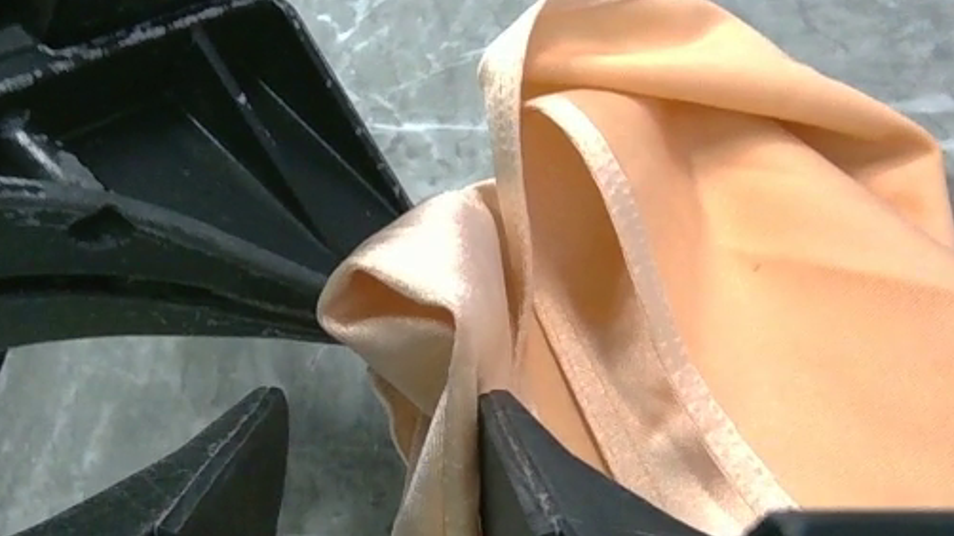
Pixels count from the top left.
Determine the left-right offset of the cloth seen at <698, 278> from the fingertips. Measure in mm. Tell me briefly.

65mm to the right, roughly.

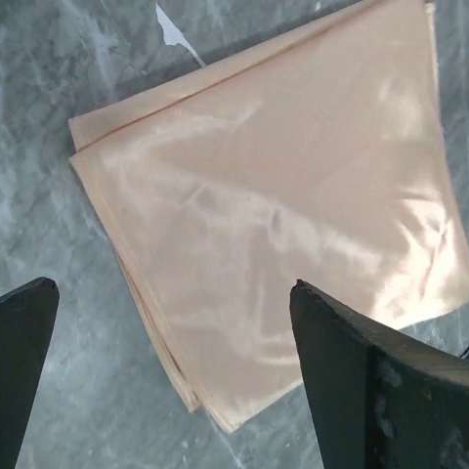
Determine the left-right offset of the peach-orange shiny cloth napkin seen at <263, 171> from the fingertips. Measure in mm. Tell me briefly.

53mm to the right, roughly.

